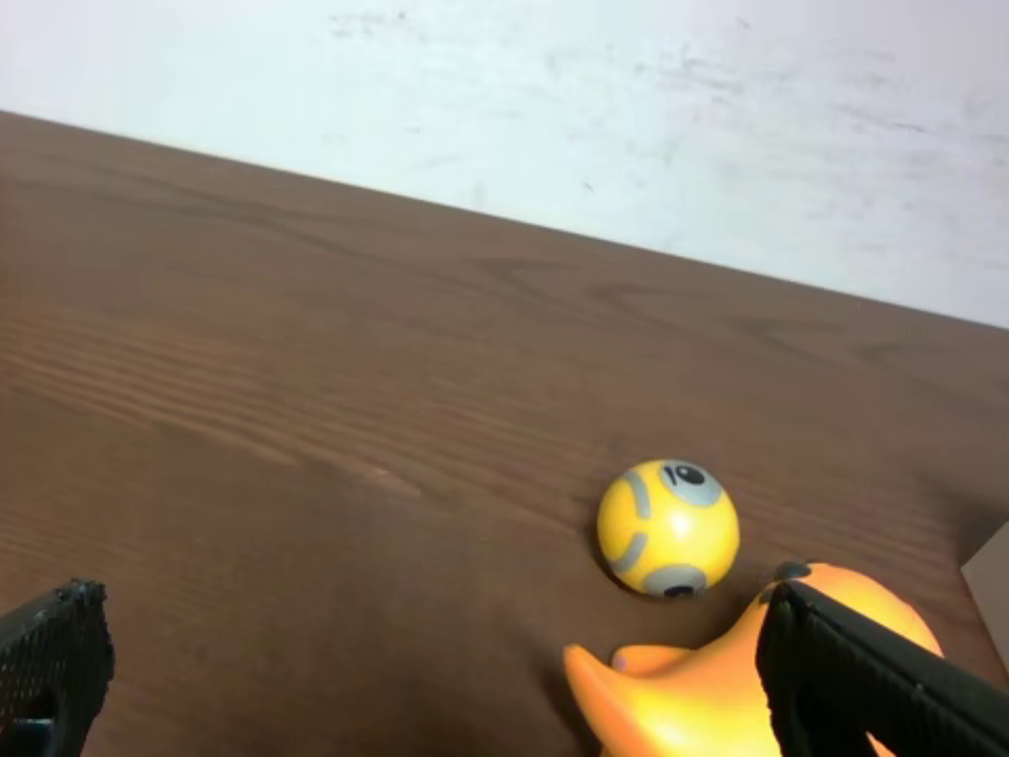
Want the orange-yellow toy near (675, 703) farther from the image centre? Push it from which side, left or right?
a) left
b) right
Answer: a)
For a person standing where the camera is and facing the same way, which hand, left or right, is nearer to the yellow ball?
a) right
b) left
Answer: a)
Would pulling the orange-yellow toy to the left bring it closer to the centre of the photo?
a) no
b) yes
Answer: b)
If the gripper ignored the item closer to the image's top edge, which of the yellow ball or the orange-yellow toy would it pick?
a) the yellow ball
b) the orange-yellow toy
Answer: b)
